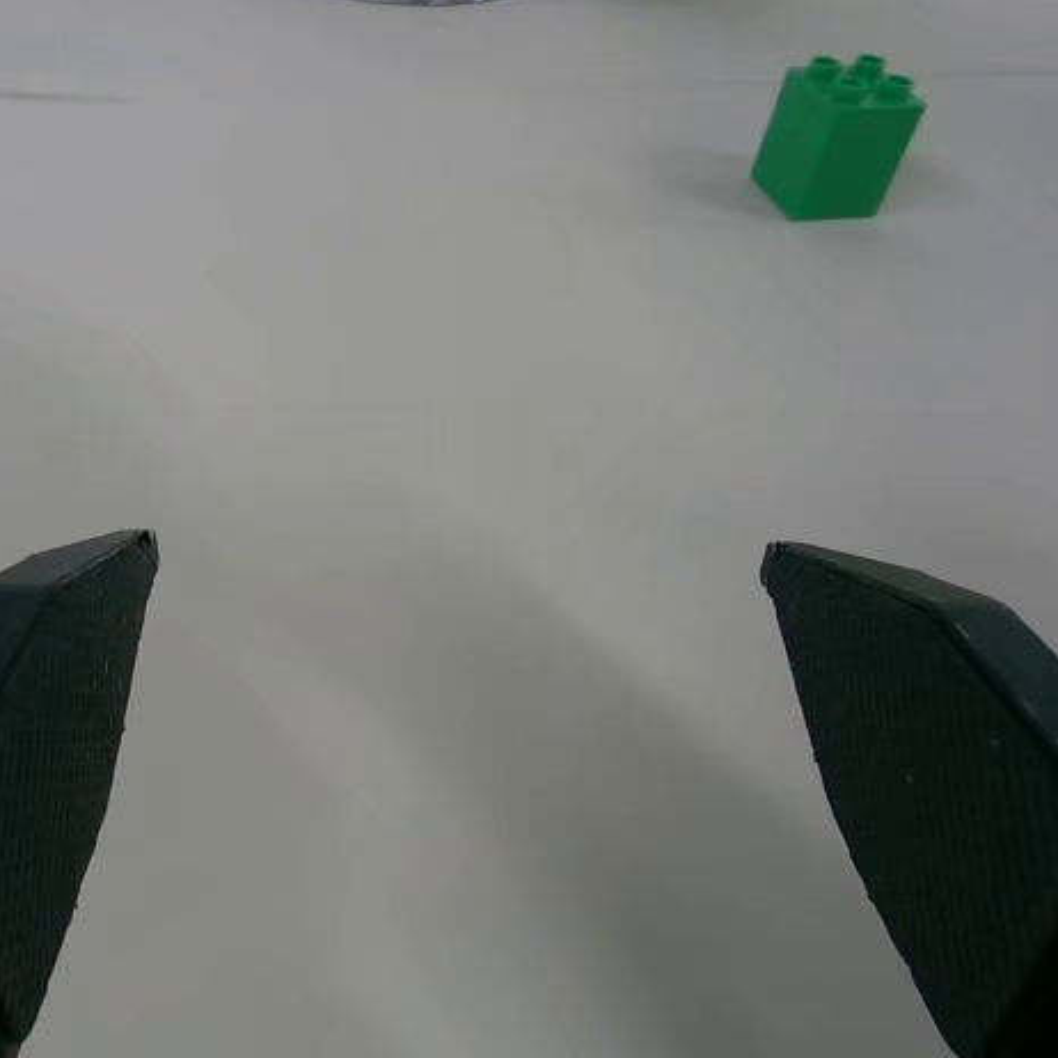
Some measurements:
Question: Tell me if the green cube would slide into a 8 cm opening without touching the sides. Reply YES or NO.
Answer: YES

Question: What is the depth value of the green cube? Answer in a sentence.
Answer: From the look of it, the green cube is 25.8 cm from the camera.

